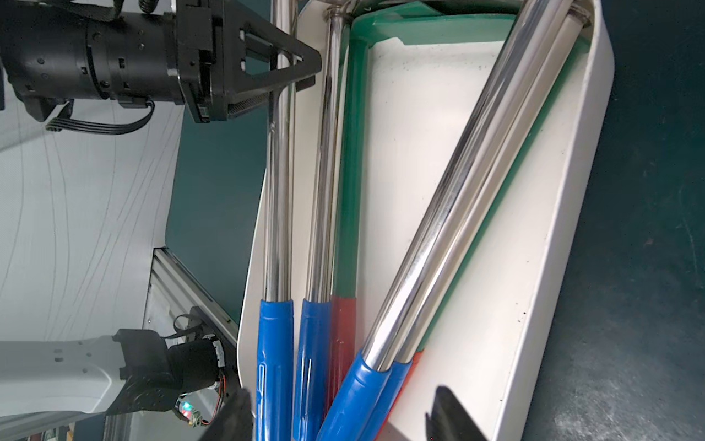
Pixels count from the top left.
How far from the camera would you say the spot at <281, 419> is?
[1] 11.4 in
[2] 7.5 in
[1] 11.4 in
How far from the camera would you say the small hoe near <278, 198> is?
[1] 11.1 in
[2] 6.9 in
[1] 11.1 in
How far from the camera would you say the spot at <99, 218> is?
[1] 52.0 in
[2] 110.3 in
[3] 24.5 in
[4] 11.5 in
[3] 24.5 in
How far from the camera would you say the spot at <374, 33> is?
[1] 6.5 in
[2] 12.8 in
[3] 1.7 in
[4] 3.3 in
[2] 12.8 in
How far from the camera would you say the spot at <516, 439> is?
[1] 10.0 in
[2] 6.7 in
[1] 10.0 in
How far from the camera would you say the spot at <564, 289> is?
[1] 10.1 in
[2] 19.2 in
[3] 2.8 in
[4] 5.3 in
[1] 10.1 in
